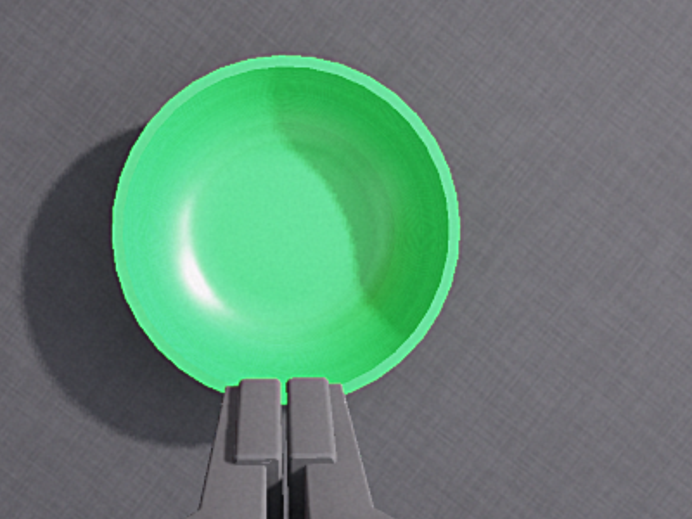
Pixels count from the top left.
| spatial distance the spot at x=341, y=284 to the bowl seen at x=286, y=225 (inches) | 1.0 |
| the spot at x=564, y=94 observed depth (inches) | 11.6 |
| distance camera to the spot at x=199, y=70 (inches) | 11.2 |
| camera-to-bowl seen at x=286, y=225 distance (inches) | 11.1 |
